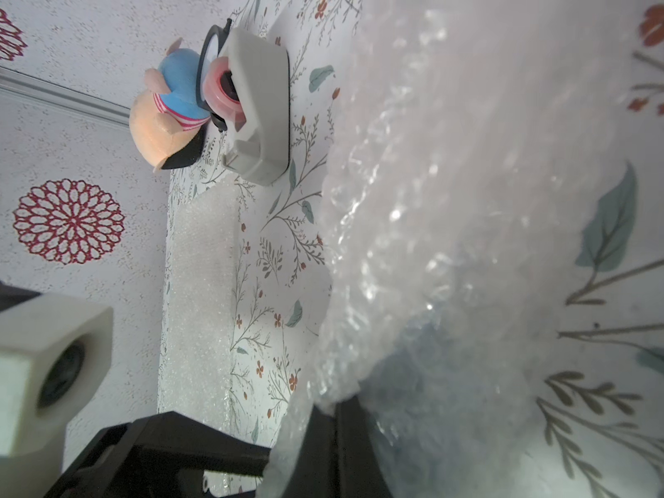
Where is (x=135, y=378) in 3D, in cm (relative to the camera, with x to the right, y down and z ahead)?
(-44.0, 27.0, 63.6)

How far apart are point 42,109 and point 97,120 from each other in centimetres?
8.7

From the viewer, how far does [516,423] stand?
0.10 meters

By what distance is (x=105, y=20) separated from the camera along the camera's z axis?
1.480ft

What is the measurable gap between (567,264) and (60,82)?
2.811ft

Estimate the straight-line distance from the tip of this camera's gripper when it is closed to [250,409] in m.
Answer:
0.22

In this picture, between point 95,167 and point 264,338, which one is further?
point 95,167

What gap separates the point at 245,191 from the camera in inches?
12.64

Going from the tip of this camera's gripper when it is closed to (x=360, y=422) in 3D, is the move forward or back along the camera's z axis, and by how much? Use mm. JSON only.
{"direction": "back", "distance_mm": 20}

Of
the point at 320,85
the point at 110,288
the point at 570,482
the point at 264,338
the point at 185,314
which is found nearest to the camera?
the point at 570,482

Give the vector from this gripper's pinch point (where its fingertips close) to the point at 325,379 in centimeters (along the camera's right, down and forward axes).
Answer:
(-0.4, -1.2, -1.2)

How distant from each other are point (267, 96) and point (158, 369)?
0.68 meters

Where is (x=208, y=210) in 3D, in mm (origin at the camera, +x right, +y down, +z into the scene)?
(-181, -54, 411)

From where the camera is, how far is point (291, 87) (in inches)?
9.93

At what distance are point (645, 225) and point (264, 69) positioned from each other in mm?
264

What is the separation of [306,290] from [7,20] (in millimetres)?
661

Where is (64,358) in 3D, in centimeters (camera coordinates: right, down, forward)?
(-7.7, 2.9, 8.2)

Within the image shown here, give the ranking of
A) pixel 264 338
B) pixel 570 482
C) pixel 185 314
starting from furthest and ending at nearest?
pixel 185 314 > pixel 264 338 > pixel 570 482

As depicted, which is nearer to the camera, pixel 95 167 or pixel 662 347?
pixel 662 347

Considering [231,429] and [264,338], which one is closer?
[264,338]

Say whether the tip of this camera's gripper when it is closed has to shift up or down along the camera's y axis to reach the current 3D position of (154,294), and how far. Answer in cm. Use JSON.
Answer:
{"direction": "down", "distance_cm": 5.2}

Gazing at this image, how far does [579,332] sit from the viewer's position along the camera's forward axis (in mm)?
94

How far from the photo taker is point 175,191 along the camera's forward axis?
1.980 ft

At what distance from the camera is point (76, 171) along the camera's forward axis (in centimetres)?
60.9

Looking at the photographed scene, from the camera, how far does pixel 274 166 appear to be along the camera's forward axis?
24.4cm

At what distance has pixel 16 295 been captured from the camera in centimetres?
7.6
